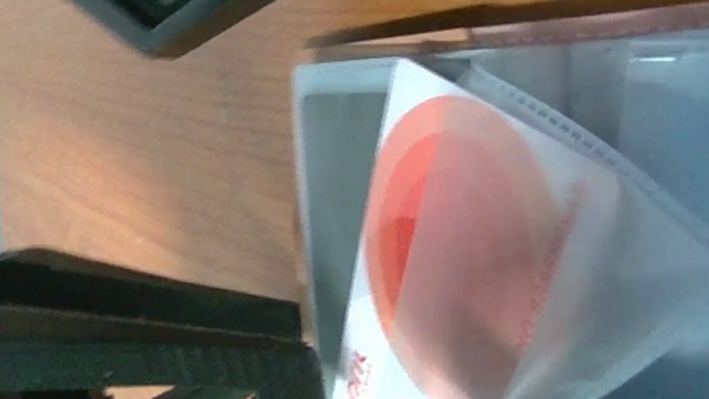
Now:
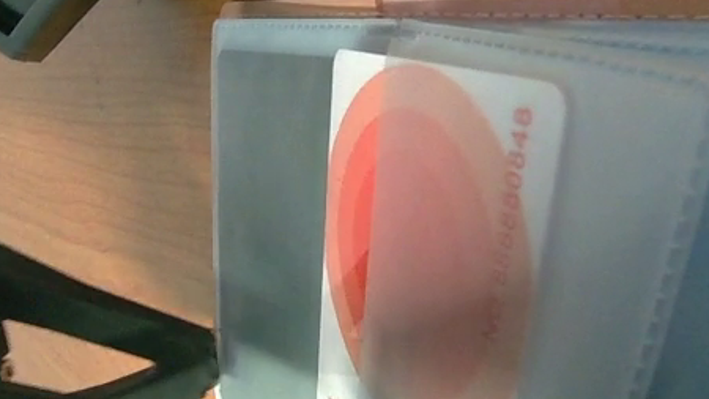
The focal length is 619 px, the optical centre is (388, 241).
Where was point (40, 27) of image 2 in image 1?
[198, 24]
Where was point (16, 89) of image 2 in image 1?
[103, 71]
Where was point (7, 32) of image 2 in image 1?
[147, 26]
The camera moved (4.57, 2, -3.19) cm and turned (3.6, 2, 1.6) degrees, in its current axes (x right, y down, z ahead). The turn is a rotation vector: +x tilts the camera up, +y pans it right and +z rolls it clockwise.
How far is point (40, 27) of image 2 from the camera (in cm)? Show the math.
Match in image 1: (198, 24)
Lens distortion: small
Corrected for the turn = (198, 24) rotated by (-3.6, -2, -1.6) degrees = (173, 70)
Shift in x = 173 - 40 = 133 px
Pixels from centre = 173 - 388 = -215 px
Depth = (focal length * move right - pixels from centre * move ahead) / shift = (619 * 4.57 - (-215) * (-3.19)) / 133 = (2828.83 - 685.85) / 133 = 2142.98 / 133 = 16.1 cm
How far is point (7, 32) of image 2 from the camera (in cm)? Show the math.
Match in image 1: (147, 26)
Lens distortion: small
Corrected for the turn = (147, 26) rotated by (-3.6, -2, -1.6) degrees = (121, 73)
Shift in x = 121 - 7 = 114 px
Pixels from centre = 121 - 388 = -267 px
Depth = (focal length * move right - pixels from centre * move ahead) / shift = (619 * 4.57 - (-267) * (-3.19)) / 114 = (2828.83 - 851.73) / 114 = 1977.1 / 114 = 17.3 cm
